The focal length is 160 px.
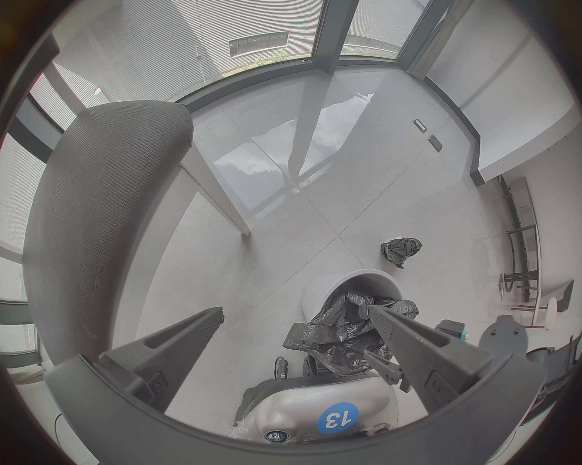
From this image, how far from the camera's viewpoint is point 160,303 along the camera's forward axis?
1.407 ft

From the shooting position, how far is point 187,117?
0.096 metres

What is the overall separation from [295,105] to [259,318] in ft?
3.115

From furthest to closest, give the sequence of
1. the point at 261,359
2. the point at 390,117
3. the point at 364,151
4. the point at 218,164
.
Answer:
the point at 390,117
the point at 364,151
the point at 218,164
the point at 261,359

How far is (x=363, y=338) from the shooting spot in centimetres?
31.1

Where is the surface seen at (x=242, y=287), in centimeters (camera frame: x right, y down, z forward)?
(-15.6, 17.4, 48.2)

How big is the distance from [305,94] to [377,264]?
91.7 centimetres

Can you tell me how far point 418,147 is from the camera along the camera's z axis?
721 millimetres

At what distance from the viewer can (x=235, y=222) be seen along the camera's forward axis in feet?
1.129

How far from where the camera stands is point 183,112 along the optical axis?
9.4cm

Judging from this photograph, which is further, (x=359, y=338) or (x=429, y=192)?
(x=429, y=192)

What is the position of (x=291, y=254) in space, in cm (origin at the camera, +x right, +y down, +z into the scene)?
(0.3, 6.8, 52.1)

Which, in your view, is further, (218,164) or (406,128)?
(406,128)

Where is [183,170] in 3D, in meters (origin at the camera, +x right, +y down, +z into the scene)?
(-0.091, -0.054, 0.113)

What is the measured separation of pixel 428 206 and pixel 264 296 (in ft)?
2.888

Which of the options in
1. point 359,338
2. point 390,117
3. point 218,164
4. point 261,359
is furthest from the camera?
point 390,117

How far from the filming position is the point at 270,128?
1.993ft

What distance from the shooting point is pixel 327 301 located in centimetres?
28.4

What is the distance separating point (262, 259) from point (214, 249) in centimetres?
16.5

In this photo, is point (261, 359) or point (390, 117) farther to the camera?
point (390, 117)

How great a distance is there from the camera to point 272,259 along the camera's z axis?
510mm

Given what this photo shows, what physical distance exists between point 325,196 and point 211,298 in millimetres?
535

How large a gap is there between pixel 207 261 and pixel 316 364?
46.6 centimetres
